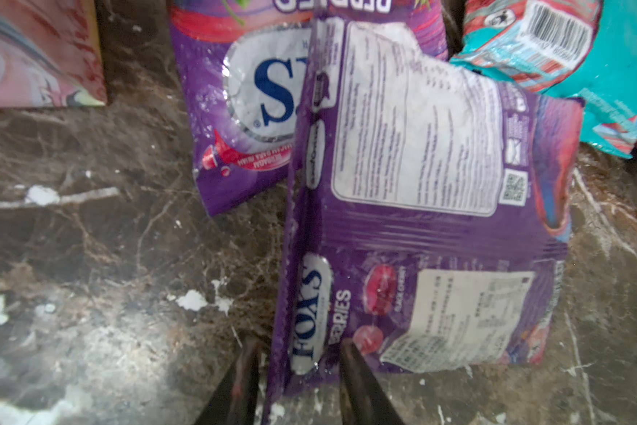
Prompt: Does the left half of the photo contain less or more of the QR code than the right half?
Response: less

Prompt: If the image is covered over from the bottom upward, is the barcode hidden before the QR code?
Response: no

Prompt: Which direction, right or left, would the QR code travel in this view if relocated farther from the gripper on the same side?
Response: right

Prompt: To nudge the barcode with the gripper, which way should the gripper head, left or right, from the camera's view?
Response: right

